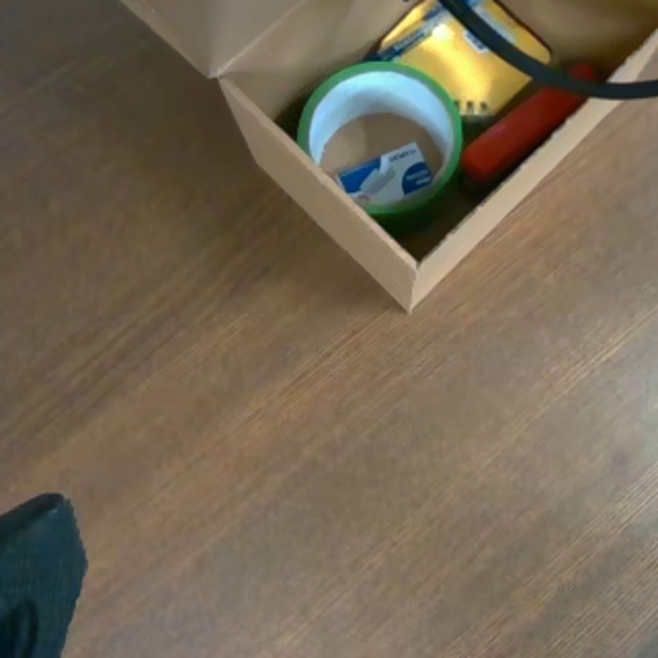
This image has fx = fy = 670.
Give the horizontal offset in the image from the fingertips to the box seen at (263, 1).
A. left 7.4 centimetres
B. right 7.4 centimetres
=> A.
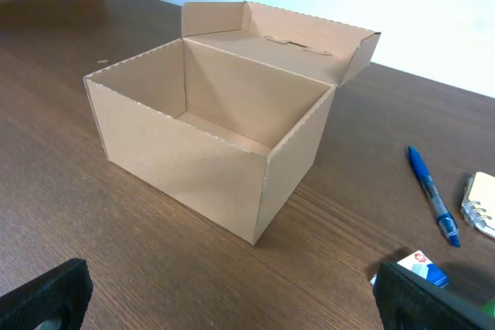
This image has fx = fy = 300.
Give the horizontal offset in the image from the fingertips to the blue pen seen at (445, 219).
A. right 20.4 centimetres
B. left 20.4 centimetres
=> A.
